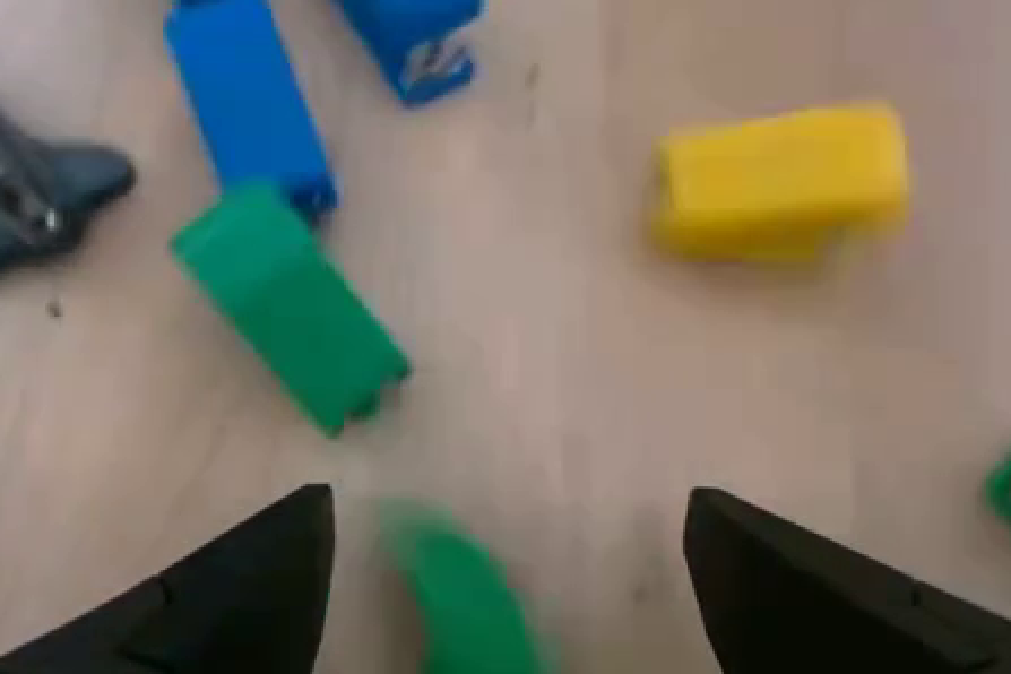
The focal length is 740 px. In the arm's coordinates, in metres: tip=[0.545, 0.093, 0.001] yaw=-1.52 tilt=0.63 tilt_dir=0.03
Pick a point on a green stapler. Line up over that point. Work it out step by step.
Green stapler: pixel (464, 647)
Where the gripper would land: (515, 531)
Error right in the picture ≈ -0.009 m
Error up in the picture ≈ -0.019 m
Picture right, in the arm's axes = (cos(yaw), sin(yaw)) = (cos(-1.52), sin(-1.52)) = (0.051, -0.999)
Picture up, in the arm's axes = (-sin(yaw), cos(yaw)) = (0.999, 0.051)
Move = error right × picture right + error up × picture up = -0.009 × (0.051, -0.999) + (-0.019) × (0.999, 0.051) = (-0.019, 0.008) m
New position = tip + move = (0.545, 0.093) + (-0.019, 0.008) = (0.526, 0.101) m
Length of the move = √((-0.019)² + 0.008²) = 0.021 m
Lined up before the move (within 0.02 m)? 0.021 ≥ 0.02, so no
